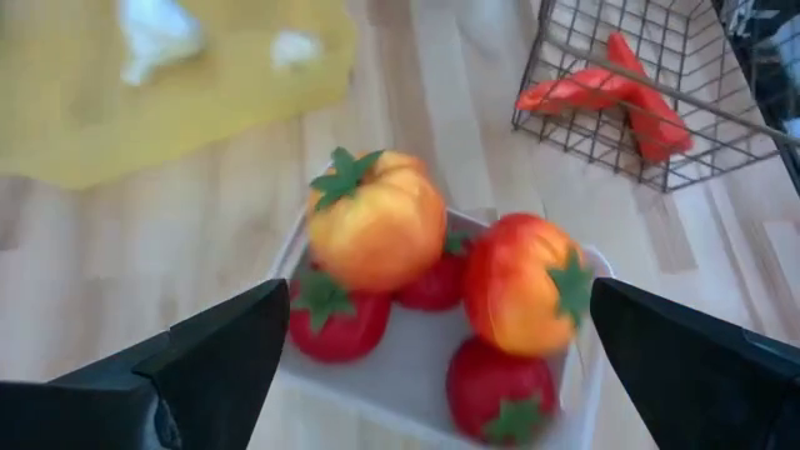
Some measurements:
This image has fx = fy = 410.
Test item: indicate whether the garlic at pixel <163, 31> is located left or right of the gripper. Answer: Left, I think.
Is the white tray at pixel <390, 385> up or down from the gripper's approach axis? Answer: In gripper coordinates, pointing straight at the white tray at pixel <390, 385> requires the gripper to move down.
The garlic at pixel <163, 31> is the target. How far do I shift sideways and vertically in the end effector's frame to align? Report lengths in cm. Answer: To center the garlic at pixel <163, 31> on the tool axis, the gripper moves 19.1cm left and 9.2cm up.
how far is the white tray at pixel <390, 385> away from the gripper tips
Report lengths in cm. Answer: The fingertips are 19.6cm from the white tray at pixel <390, 385>.
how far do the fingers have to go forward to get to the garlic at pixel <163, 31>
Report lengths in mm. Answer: Around 235mm forward.
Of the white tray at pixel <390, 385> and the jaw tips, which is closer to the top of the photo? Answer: The jaw tips are closer to the top edge than the white tray at pixel <390, 385>.
